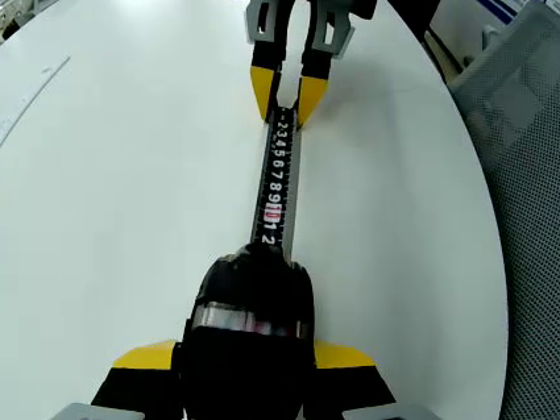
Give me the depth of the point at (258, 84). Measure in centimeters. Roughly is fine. 21 cm.
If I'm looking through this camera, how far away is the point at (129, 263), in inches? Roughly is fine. 7 in.
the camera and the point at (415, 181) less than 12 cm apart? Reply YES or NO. NO.
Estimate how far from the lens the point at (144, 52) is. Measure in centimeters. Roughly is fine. 31 cm.
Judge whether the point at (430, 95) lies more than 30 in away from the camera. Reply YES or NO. NO.
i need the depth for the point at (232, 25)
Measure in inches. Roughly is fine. 14 in.
